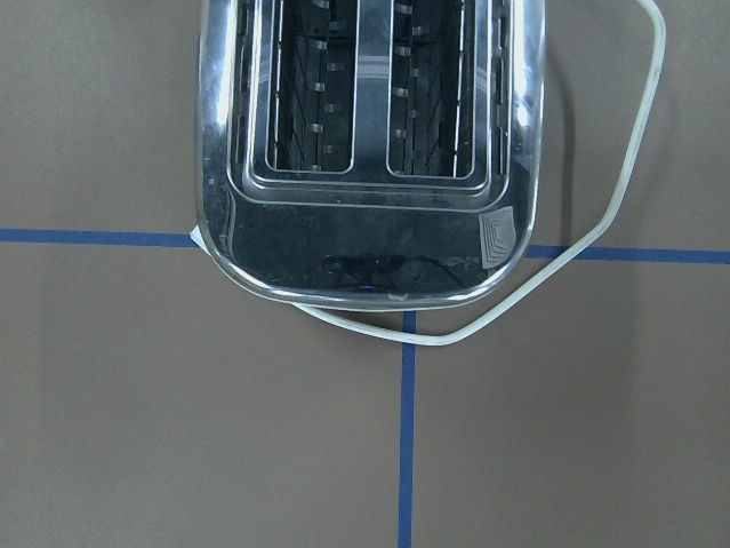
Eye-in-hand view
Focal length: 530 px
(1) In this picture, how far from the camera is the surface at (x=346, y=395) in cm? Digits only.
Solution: 41.1
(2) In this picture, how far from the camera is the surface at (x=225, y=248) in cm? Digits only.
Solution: 23.3
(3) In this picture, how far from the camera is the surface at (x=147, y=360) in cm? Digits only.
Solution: 41.2
